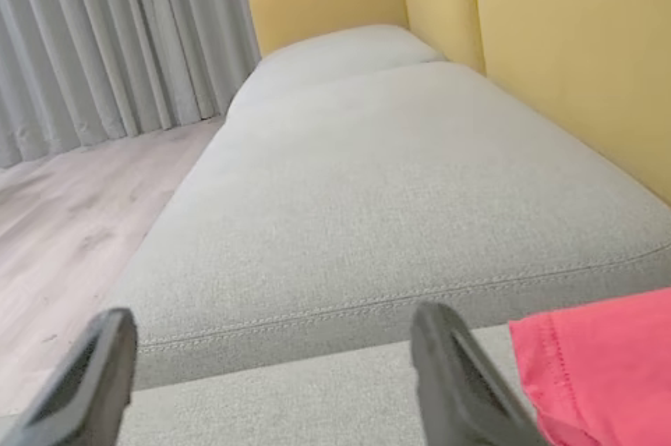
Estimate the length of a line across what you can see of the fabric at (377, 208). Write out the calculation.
Actual size ≈ 49.4 cm
Opposite edges: (137, 253), (609, 165)
Size in pixels = √((609 - 137)² + (253 - 165)²) = 480 px
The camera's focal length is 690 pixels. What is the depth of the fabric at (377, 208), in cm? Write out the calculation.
Distance from the camera = focal length · actual size / size in pixels = 690 · 49.4 / 480 = 71.0 cm
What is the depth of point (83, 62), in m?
3.63
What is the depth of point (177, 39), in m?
3.55
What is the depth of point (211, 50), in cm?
355.5
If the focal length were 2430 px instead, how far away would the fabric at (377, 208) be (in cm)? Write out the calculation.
Distance from the camera = focal length · actual size / size in pixels = 2430 · 49.4 / 480 = 250.1 cm
